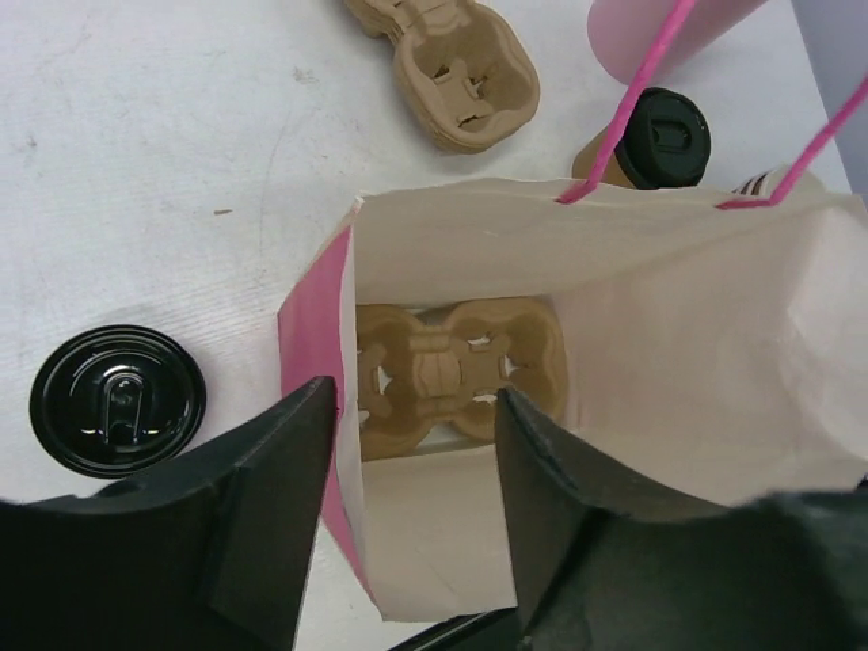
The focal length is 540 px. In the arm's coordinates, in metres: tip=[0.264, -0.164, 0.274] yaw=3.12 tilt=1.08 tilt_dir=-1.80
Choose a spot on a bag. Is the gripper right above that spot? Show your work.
Bag: at (697, 379)
Where the gripper would land: (300, 406)
Gap right in the picture ≈ 0.217 m
Gap up in the picture ≈ 0.018 m
Picture right, in the arm's axes = (cos(yaw), sin(yaw)) = (cos(3.12), sin(3.12)) = (-1.000, 0.022)
Picture up, in the arm's axes = (-sin(yaw), cos(yaw)) = (-0.022, -1.000)
Move = gap right × picture right + gap up × picture up = 0.217 × (-1.000, 0.022) + 0.018 × (-0.022, -1.000) = (-0.217, -0.013) m
New position = tip + move = (0.264, -0.164) + (-0.217, -0.013) = (0.047, -0.177) m
Distance to move = √((-0.217)² + (-0.013)²) = 0.217 m
Lined up (within 0.02 m)? 0.217 ≥ 0.02, so no
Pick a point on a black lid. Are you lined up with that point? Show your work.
Black lid: at (118, 393)
Where the gripper would land: (300, 406)
Gap right in the picture ≈ -0.113 m
Gap up in the picture ≈ 0.005 m
Picture right, in the arm's axes = (cos(yaw), sin(yaw)) = (cos(3.12), sin(3.12)) = (-1.000, 0.022)
Picture up, in the arm's axes = (-sin(yaw), cos(yaw)) = (-0.022, -1.000)
Move = gap right × picture right + gap up × picture up = -0.113 × (-1.000, 0.022) + 0.005 × (-0.022, -1.000) = (0.113, -0.007) m
New position = tip + move = (0.264, -0.164) + (0.113, -0.007) = (0.377, -0.171) m
Distance to move = √(0.113² + (-0.007)²) = 0.113 m
Lined up (within 0.02 m)? 0.113 ≥ 0.02, so no
